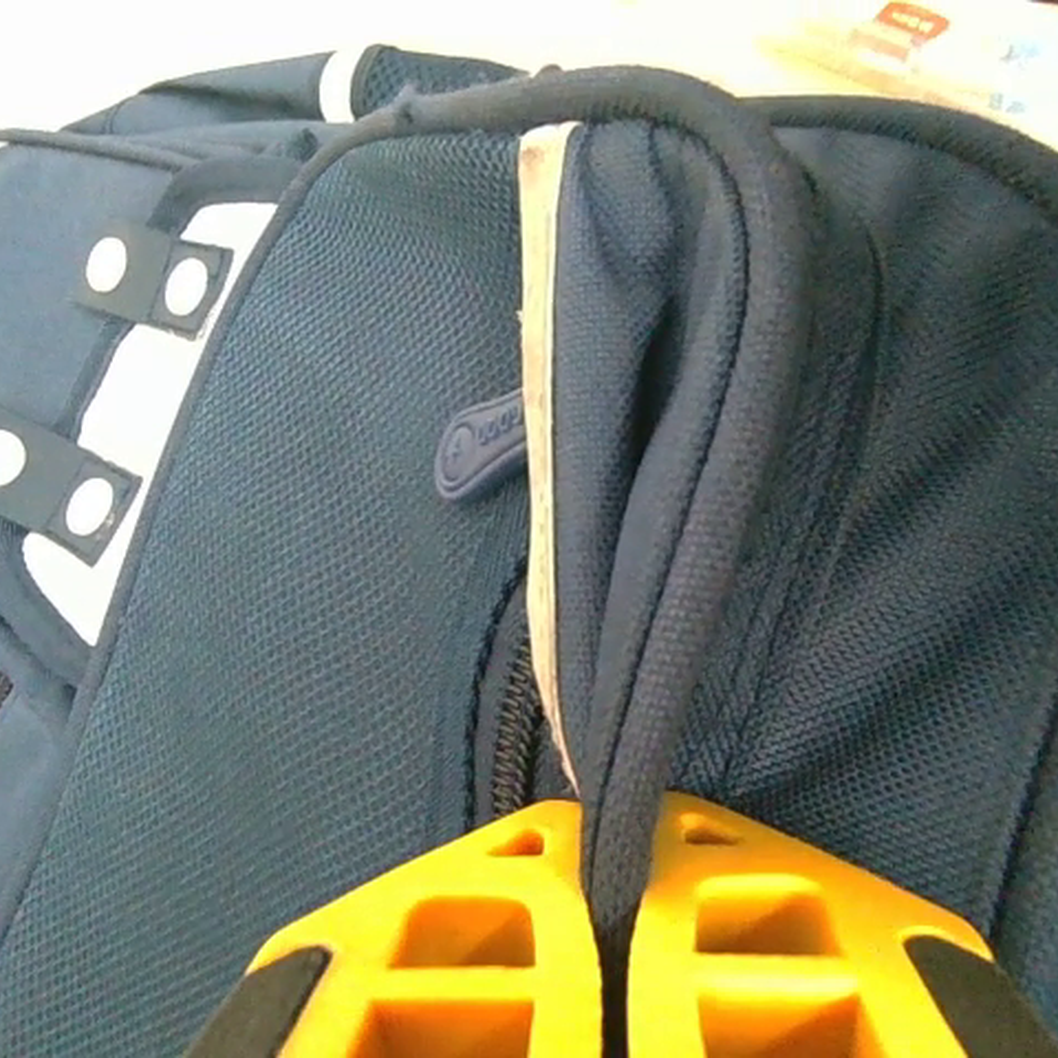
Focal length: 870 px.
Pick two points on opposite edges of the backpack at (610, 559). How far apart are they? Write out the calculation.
True size: about 8.7 cm
Edge pixels: (610, 69), (610, 981)
Size in pixels = 981 - 69 = 912 px
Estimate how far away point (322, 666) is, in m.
0.120
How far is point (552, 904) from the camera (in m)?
0.069
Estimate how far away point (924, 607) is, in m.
0.090
